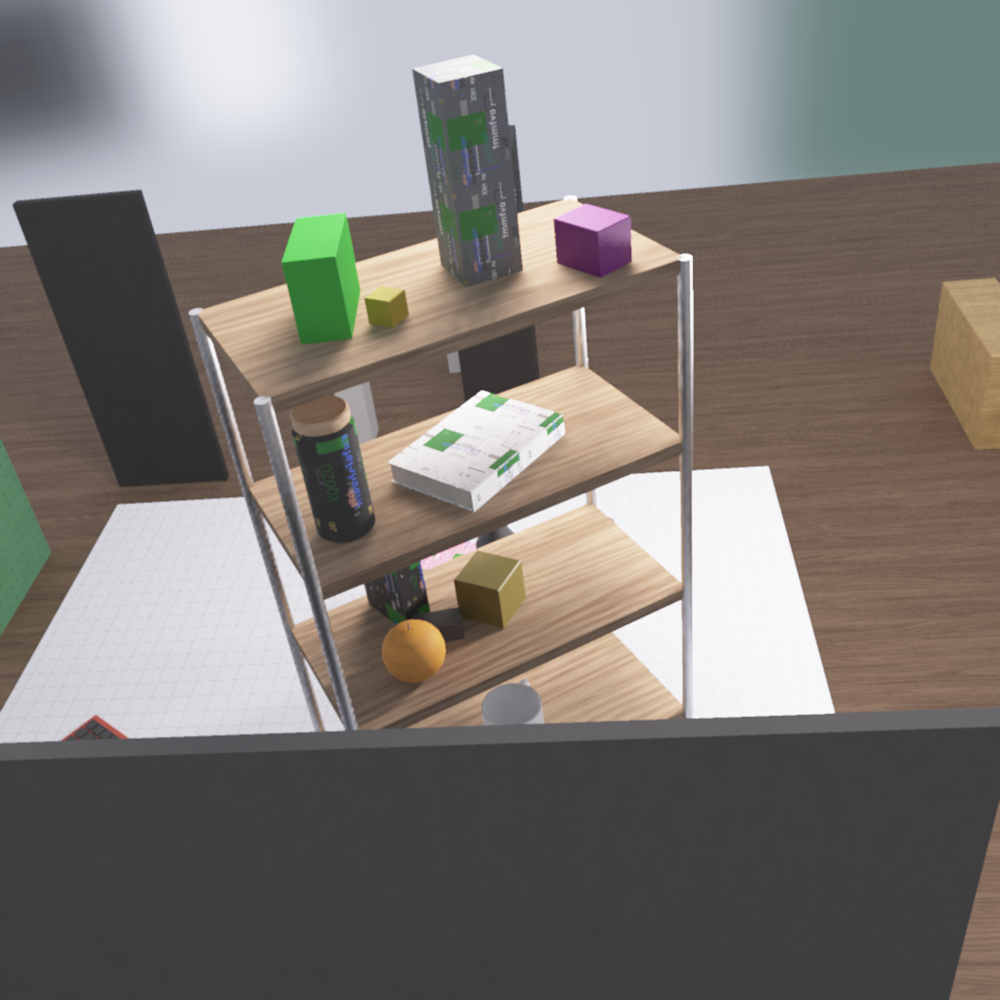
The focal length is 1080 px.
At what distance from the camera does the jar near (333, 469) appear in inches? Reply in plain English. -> In camera coordinates, the jar near (333, 469) has a depth of 43.4 inches.
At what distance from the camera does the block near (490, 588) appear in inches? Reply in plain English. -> In camera coordinates, the block near (490, 588) has a depth of 52.3 inches.
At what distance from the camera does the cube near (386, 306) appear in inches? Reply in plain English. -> In camera coordinates, the cube near (386, 306) has a depth of 41.3 inches.
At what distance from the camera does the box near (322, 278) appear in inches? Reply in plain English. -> In camera coordinates, the box near (322, 278) has a depth of 39.9 inches.
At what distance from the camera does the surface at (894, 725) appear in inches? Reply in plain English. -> In camera coordinates, the surface at (894, 725) has a depth of 33.5 inches.
